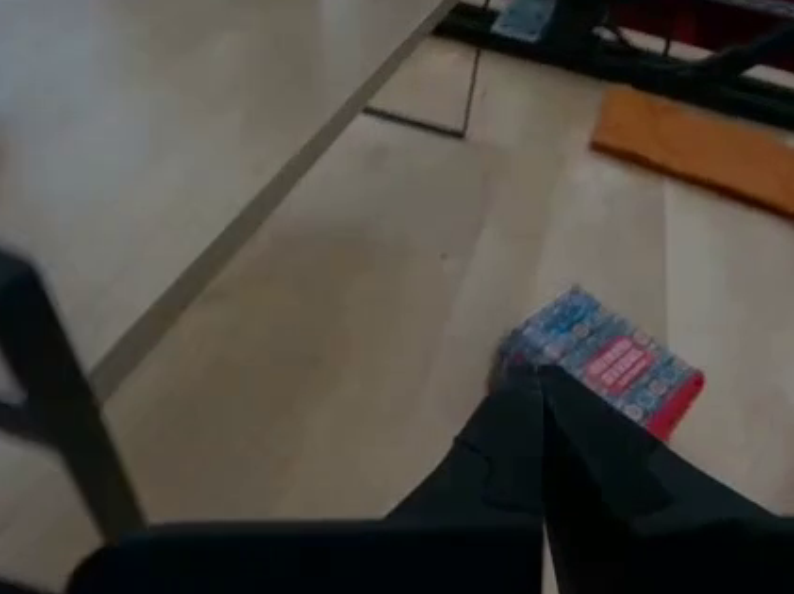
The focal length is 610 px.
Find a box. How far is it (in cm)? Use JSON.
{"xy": [579, 338], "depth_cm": 29.2}
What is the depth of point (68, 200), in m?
0.151
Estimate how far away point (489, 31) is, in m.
0.636
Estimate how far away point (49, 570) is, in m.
0.217
